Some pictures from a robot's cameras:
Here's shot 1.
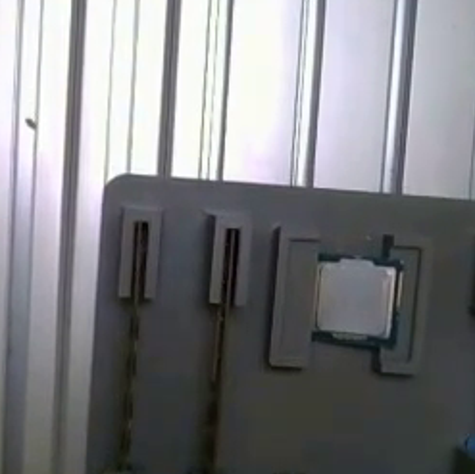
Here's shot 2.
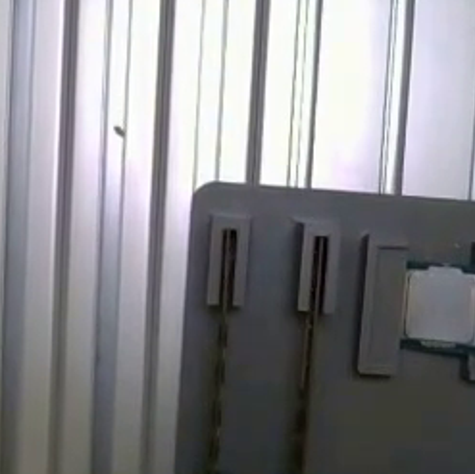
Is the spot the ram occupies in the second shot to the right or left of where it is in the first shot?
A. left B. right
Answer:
B.
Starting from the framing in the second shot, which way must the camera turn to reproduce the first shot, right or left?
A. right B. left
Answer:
A.
